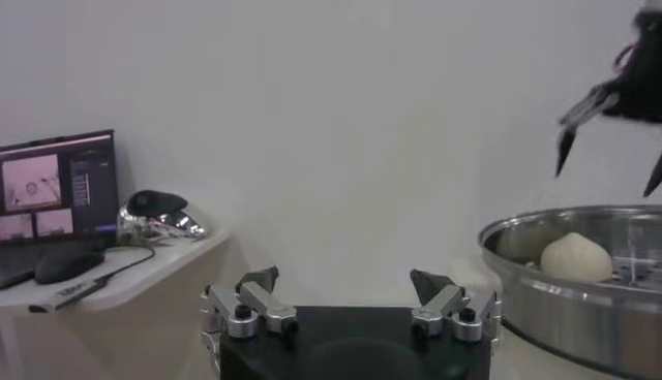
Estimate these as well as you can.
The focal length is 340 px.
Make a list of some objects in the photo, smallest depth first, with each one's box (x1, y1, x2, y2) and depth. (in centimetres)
1. metal steamer pot: [479, 205, 662, 379]; 25.7 cm
2. white steamed bun: [541, 232, 612, 282]; 41.9 cm
3. black computer mouse: [34, 247, 104, 284]; 53.4 cm
4. silver black device: [117, 190, 210, 245]; 69.0 cm
5. black laptop: [0, 130, 118, 289]; 78.7 cm

